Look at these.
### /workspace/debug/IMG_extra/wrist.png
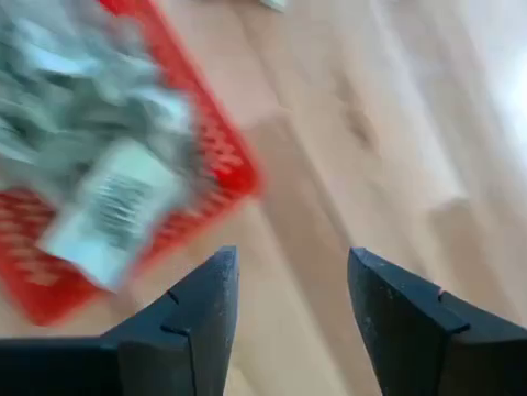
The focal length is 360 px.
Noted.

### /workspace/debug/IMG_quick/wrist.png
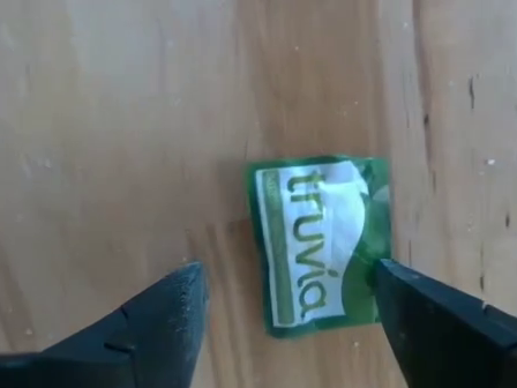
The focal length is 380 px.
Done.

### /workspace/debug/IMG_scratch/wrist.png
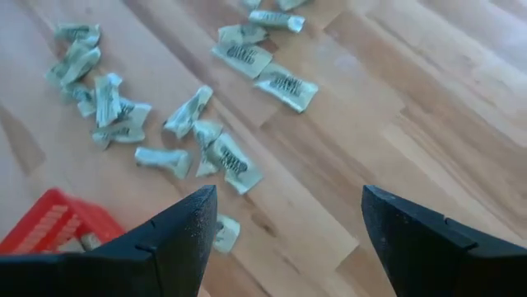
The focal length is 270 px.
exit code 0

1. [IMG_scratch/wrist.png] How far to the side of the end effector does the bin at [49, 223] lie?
208 millimetres to the left
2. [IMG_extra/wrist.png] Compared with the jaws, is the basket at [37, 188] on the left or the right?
left
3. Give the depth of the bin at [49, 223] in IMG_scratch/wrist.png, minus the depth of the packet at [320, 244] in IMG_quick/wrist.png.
138 millimetres
